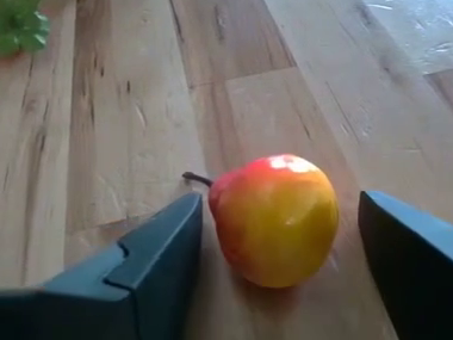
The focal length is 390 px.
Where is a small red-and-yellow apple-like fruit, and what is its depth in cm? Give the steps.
Location: (277, 220)
Edges: (248, 163), (308, 278)
Apparent size = √((308 − 248)² + (278 − 163)²) = 130 px
True size ≈ 3.1 cm
Distance from the camera = focal length × true size / apparent size = 390 × 3.1 / 130 = 9.3 cm
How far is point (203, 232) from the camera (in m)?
0.11
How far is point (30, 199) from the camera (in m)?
0.12
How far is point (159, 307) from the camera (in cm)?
6.8
